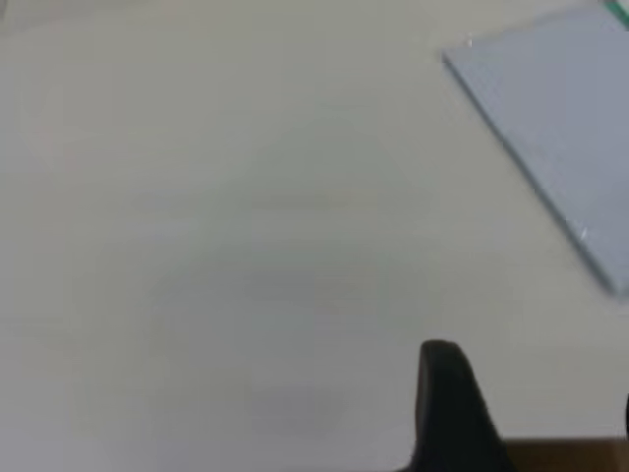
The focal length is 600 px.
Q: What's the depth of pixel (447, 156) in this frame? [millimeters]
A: 594 millimeters.
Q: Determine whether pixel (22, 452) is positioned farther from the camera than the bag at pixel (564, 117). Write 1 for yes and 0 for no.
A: 0
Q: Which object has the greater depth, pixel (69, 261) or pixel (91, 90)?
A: Pixel (91, 90).
